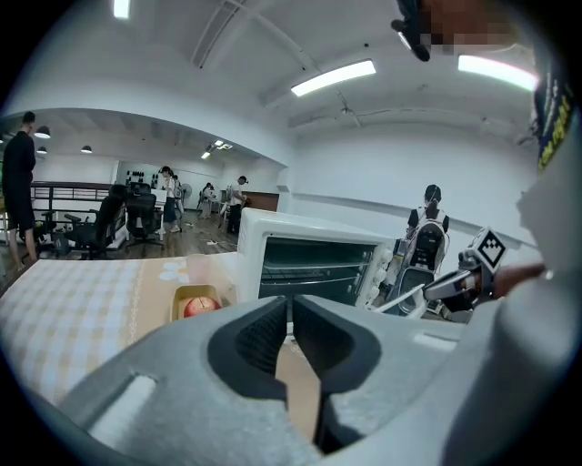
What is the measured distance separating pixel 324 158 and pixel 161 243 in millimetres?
3891

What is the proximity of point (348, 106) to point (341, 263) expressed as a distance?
2.860 m

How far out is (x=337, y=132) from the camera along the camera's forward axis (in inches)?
105.26

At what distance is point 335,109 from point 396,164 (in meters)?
1.640

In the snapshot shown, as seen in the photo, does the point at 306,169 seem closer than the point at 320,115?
No

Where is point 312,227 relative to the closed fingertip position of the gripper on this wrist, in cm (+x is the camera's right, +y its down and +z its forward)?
(3.3, -5.5, 13.0)

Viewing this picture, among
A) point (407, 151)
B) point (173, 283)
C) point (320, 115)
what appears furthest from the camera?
point (320, 115)

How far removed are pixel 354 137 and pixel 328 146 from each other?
61.7 cm

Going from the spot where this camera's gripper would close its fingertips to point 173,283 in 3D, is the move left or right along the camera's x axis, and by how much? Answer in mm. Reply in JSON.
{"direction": "left", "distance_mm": 394}

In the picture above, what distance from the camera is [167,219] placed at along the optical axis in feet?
8.622

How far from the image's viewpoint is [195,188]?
170.41 inches

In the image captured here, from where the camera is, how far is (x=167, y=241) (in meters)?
2.243

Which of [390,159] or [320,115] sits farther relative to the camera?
[320,115]

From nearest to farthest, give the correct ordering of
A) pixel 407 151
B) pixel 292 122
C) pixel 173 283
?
pixel 173 283 → pixel 407 151 → pixel 292 122

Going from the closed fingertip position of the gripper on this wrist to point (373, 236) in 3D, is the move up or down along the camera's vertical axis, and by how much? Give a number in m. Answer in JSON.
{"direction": "up", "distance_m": 0.035}

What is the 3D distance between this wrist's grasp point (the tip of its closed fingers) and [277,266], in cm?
14.1

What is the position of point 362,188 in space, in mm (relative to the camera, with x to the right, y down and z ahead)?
(1403, -775, 2401)

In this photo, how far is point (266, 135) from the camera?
2773mm

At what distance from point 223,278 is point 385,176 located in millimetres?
2814

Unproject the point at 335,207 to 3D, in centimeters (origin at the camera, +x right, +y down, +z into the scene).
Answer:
(99.7, -46.2, 288.5)

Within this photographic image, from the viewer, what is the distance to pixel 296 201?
3.638 metres

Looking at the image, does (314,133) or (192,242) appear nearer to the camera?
(192,242)

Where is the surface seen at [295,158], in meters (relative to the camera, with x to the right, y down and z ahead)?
(0.158, -1.935, 3.527)

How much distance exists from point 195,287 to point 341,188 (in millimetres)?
2905

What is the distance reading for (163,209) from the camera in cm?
207.2

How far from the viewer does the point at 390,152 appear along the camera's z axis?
6.535ft

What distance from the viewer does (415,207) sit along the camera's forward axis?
1.778 m
